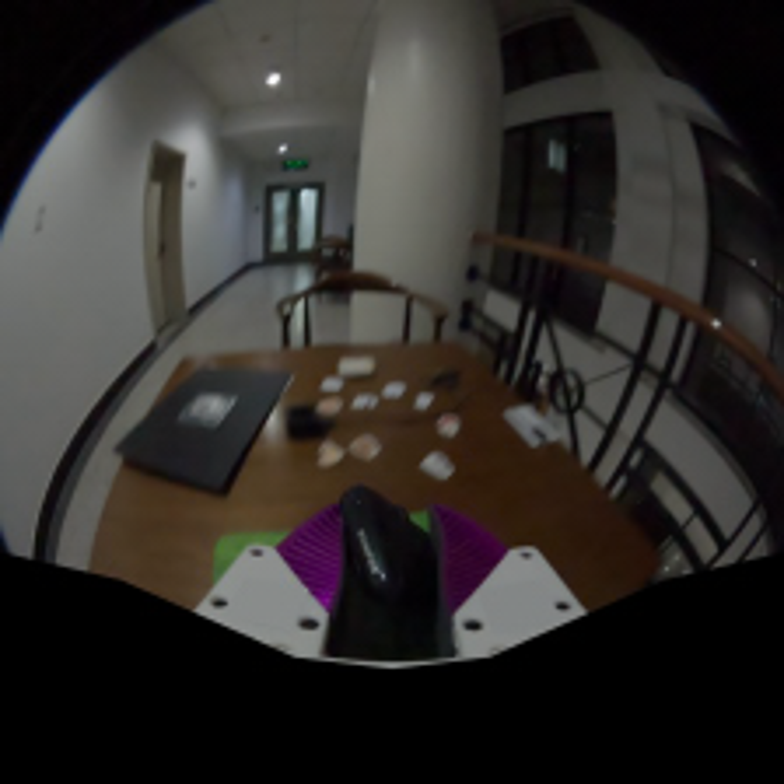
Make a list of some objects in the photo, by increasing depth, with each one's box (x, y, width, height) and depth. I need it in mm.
green mat: [214, 511, 216, 73], 252 mm
black laptop: [116, 371, 174, 123], 383 mm
white paper piece: [420, 452, 35, 28], 397 mm
white paper piece: [382, 382, 24, 17], 556 mm
wooden chair: [276, 273, 172, 73], 1296 mm
wooden chair: [312, 234, 42, 46], 4420 mm

